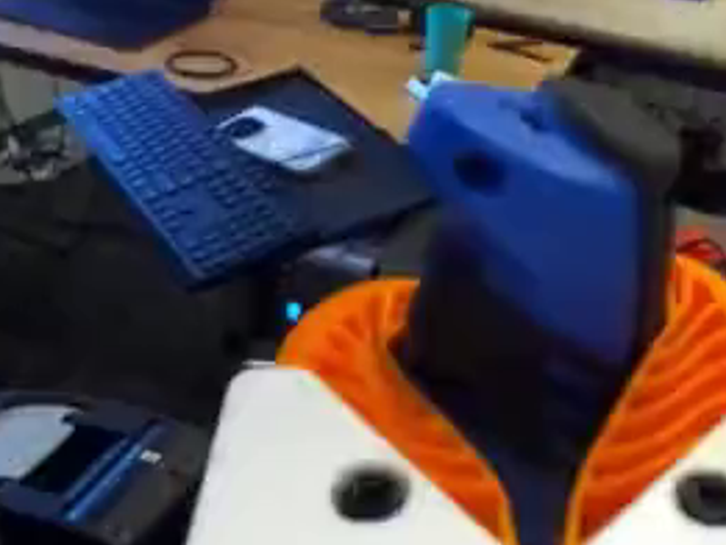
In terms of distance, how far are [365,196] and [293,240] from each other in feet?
0.40

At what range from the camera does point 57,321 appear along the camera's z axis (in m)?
2.55

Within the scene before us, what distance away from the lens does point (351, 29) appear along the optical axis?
193.2 cm

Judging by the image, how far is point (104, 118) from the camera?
1.20 metres

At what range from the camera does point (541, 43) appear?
1999 mm

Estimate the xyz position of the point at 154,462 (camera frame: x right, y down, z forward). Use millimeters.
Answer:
(-79, 73, 415)

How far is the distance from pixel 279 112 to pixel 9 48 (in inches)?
26.10

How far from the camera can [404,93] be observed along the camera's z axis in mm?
1658

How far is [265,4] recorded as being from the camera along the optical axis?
2019 millimetres

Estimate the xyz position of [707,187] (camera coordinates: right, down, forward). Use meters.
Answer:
(0.958, -0.235, 2.729)

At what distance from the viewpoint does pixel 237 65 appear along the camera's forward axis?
1710 millimetres

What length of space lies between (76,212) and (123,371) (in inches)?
29.93

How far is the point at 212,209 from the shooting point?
1.04 meters

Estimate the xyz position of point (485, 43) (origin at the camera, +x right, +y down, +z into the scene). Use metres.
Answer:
(0.236, -0.445, 1.935)

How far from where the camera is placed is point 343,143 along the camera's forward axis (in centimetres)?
117.1

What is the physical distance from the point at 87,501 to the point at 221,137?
80.5cm
